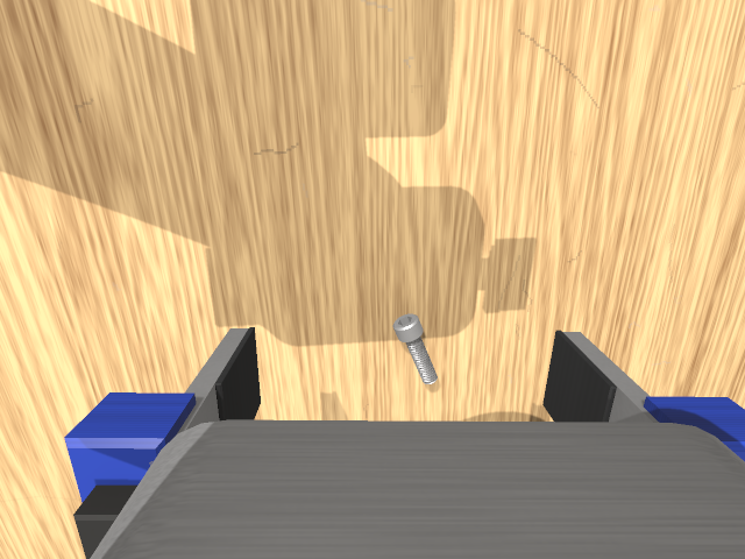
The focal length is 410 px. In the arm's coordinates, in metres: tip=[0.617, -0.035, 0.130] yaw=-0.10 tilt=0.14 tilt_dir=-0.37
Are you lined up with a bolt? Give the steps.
Bolt: at (411, 337)
Going straight down, the gripper lands at: (377, 298)
Error right in the picture ≈ 0.010 m
Error up in the picture ≈ -0.011 m
Picture right, in the arm's axes = (cos(yaw), sin(yaw)) = (cos(-0.10), sin(-0.10)) = (0.995, -0.100)
Picture up, in the arm's axes = (-sin(yaw), cos(yaw)) = (0.100, 0.995)
Move = error right · picture right + error up · picture up = 0.010 · (0.995, -0.100) + (-0.011) · (0.100, 0.995) = (0.009, -0.012) m
New position = tip + move = (0.617, -0.035) + (0.009, -0.012) = (0.626, -0.047) m
Length of the move = √(0.009² + (-0.012)²) = 0.015 m
Lined up (within 0.02 m)? 0.015 < 0.02, so yes
